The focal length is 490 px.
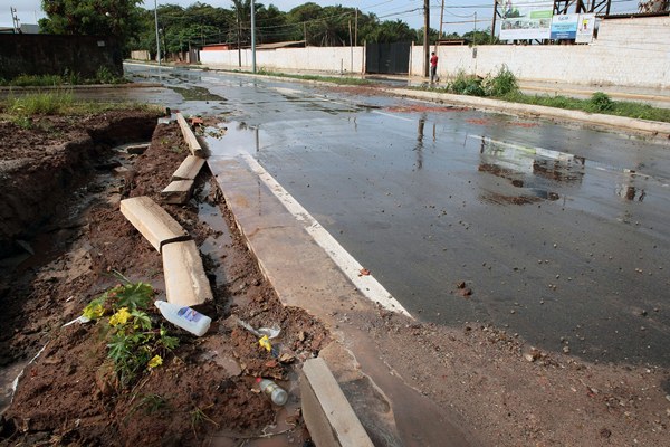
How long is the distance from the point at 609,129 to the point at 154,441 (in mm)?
13971

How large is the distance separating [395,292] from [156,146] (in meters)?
7.29

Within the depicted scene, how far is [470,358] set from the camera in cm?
307

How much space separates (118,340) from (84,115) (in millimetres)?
10530

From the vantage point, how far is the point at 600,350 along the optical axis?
125 inches

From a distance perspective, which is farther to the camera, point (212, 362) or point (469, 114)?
point (469, 114)

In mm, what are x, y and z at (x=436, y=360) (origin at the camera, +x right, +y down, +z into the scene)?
(629, 852, 3047)

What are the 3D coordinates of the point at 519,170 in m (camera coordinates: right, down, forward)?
(2.99, -0.86, 7.91)

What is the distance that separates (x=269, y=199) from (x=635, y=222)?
429 cm

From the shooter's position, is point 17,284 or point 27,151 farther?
point 27,151

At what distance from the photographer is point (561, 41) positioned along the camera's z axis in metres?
27.5

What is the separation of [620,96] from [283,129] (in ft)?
49.1

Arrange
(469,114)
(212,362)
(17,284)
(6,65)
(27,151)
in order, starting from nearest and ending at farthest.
(212,362) → (17,284) → (27,151) → (469,114) → (6,65)

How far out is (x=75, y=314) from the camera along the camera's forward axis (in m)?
4.10

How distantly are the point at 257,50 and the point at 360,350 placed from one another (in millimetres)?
63601

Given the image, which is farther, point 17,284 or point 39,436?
point 17,284

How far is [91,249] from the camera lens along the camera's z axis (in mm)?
5629

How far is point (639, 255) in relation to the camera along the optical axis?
15.2 feet

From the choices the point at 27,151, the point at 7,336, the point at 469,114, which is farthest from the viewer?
the point at 469,114

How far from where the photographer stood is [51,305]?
4.46 metres

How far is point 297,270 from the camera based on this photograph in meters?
4.18

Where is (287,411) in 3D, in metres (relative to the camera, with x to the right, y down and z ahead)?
(-0.27, 1.06, 2.75)

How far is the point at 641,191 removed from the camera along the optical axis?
6828 mm
